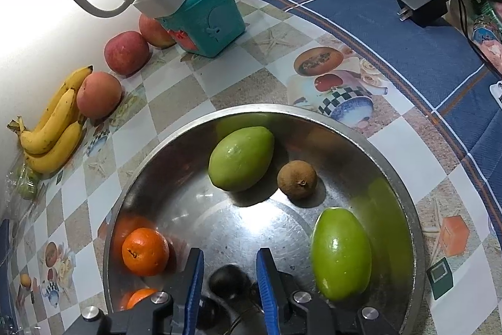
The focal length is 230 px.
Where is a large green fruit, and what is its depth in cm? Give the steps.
Position in the image: (240, 159)
Endpoints: (214, 185), (269, 131)
Apparent size = √((269 - 214)² + (185 - 131)²) = 77 px
Real size ≈ 5.4 cm
Distance from the camera = focal length · real size / apparent size = 230 · 5.4 / 77 = 16.1 cm
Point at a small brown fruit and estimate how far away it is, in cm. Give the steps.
Position in the image: (296, 179)
Endpoints: (283, 166), (311, 193)
Apparent size = √((311 - 283)² + (193 - 166)²) = 39 px
Real size ≈ 2.6 cm
Distance from the camera = focal length · real size / apparent size = 230 · 2.6 / 39 = 15.3 cm
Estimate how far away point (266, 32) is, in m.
0.221
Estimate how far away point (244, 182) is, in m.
0.156
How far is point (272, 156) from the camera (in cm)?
15.7
